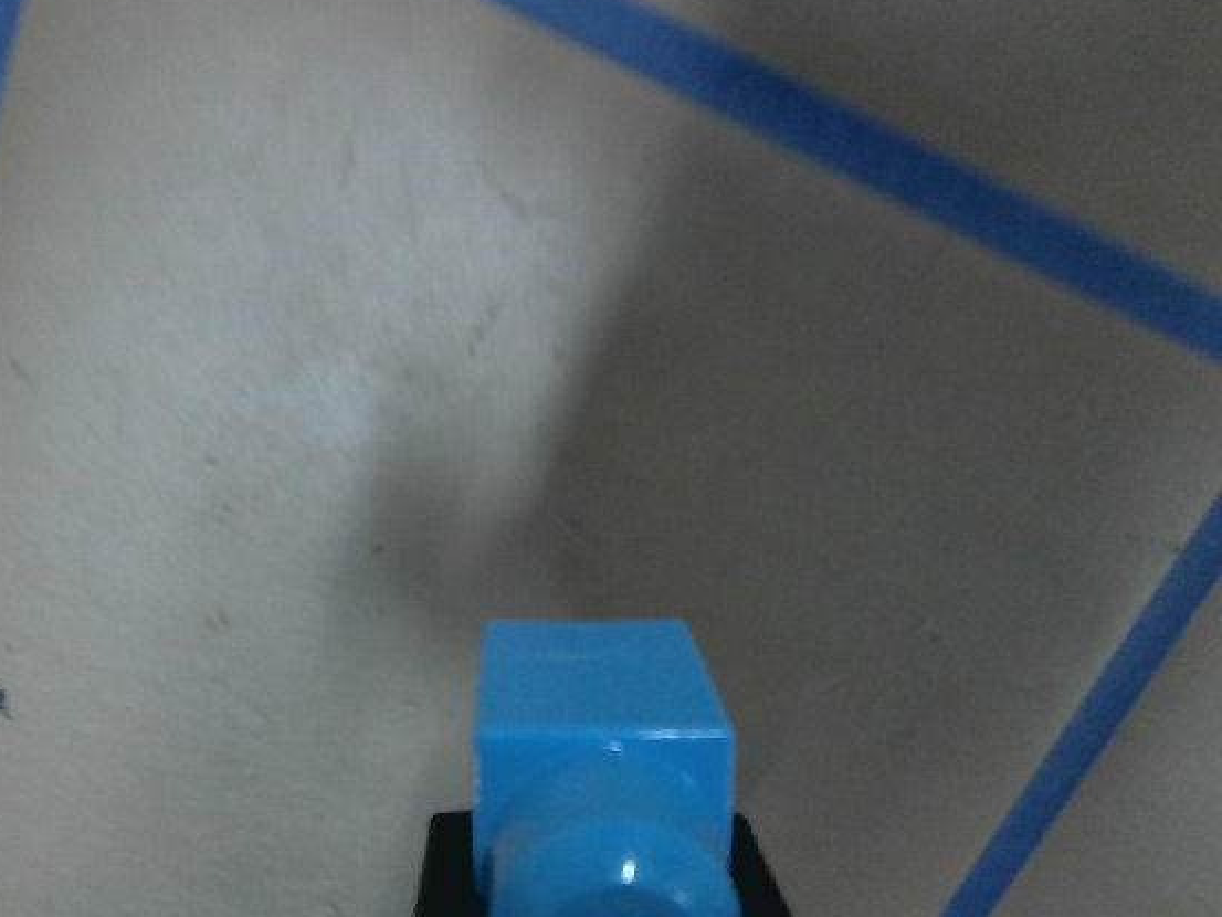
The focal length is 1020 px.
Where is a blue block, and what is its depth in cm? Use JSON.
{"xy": [606, 741], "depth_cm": 13.0}
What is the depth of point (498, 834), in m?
0.130
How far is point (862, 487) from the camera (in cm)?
19.6
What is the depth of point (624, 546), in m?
0.200
